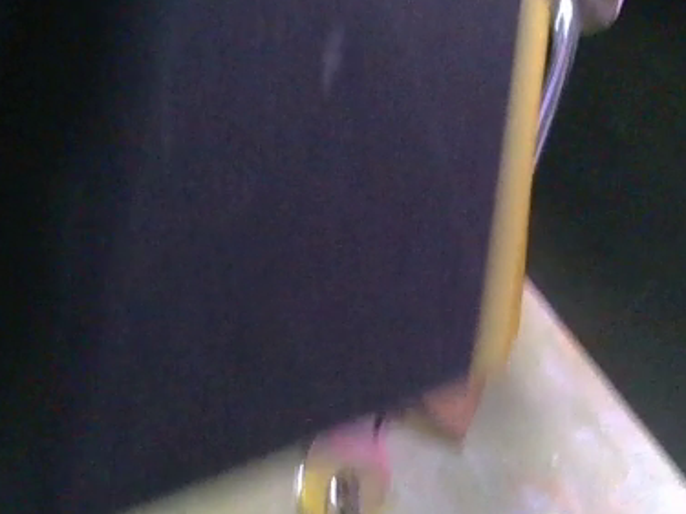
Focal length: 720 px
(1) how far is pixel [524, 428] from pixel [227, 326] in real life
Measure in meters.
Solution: 0.123 m
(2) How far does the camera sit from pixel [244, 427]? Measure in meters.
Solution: 0.041 m
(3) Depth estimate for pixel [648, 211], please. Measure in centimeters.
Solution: 13.3 cm
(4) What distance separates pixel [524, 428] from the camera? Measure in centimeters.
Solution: 14.9 cm
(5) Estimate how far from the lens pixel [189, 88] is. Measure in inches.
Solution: 1.5 in
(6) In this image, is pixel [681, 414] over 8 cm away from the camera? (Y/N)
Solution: Y
